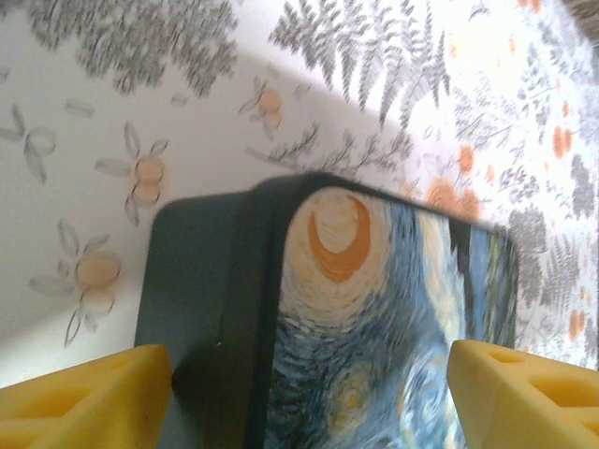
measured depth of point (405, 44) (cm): 23
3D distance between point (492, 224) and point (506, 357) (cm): 26
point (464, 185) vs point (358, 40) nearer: point (358, 40)
